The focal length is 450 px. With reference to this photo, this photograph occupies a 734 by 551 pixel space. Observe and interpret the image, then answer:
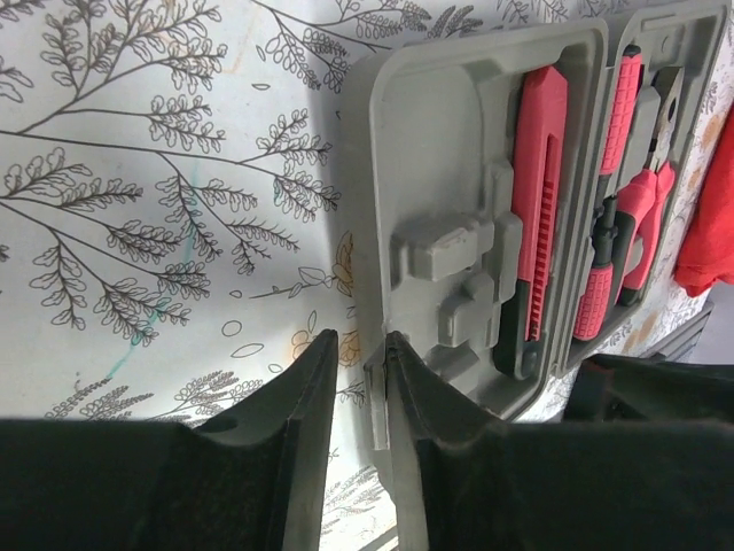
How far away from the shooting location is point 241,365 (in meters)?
0.15

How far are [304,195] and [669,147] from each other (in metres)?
0.24

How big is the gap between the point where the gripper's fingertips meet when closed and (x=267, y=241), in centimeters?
4.3

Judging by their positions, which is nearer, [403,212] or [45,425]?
[45,425]

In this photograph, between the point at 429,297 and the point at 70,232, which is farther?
the point at 429,297

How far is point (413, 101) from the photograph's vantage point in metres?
0.15

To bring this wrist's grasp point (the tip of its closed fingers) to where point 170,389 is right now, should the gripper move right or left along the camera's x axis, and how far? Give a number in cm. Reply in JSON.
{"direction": "left", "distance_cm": 5.7}

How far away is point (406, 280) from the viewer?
0.17m

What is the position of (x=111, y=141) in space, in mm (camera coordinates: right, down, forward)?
(-59, -32, 101)

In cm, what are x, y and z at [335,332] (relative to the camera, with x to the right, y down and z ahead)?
(-1.1, 1.6, 14.2)

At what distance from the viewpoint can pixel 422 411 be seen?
0.08 meters

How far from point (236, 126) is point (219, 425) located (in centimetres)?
8.0

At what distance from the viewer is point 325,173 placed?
141 mm

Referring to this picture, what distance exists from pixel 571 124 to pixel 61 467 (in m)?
0.21

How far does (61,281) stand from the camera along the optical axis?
0.10 m

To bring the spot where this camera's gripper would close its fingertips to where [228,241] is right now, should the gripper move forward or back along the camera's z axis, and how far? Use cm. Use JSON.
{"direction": "back", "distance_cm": 2.0}

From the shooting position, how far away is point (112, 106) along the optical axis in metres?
0.10

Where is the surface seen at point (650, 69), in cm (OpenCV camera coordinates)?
(15.4, -11.5, 24.0)

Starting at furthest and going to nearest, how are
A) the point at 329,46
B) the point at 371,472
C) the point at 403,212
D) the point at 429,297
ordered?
the point at 371,472, the point at 429,297, the point at 403,212, the point at 329,46

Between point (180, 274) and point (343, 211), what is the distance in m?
0.06

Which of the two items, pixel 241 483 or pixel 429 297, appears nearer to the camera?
pixel 241 483

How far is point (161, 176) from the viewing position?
0.363 feet

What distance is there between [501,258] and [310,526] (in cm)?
14.7

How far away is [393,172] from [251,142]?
51 mm

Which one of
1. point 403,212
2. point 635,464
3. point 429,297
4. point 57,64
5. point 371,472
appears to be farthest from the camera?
point 371,472

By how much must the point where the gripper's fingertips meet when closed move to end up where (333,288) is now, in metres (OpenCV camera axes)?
(-0.009, -0.016, 0.013)

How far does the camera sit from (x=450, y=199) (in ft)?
0.58
